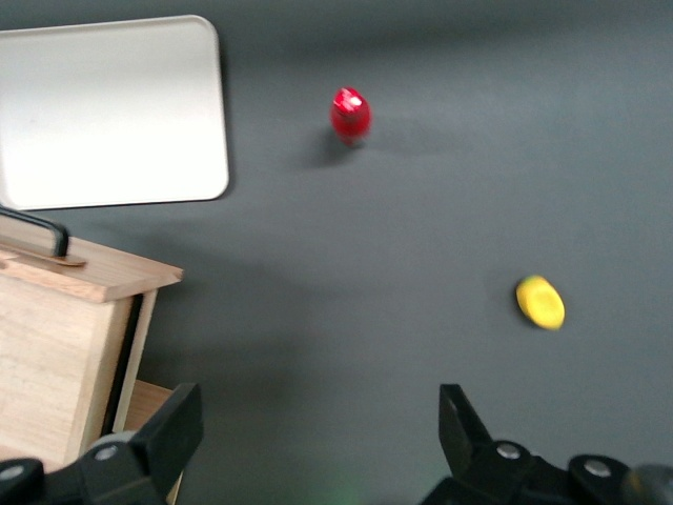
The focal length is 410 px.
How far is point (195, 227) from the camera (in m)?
0.640
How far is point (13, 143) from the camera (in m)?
0.636
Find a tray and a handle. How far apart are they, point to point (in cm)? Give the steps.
Tray: pixel (113, 110), depth ≈ 62.4 cm
Handle: pixel (57, 228), depth ≈ 39.5 cm
Gap in the image plane ≈ 21.1 cm
Depth gap = 62.4 - 39.5 = 22.9 cm
Total distance = √(gap in the image plane² + depth gap²) = √(21.1² + 22.9²) = 31.1 cm
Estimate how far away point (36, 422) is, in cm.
41.7
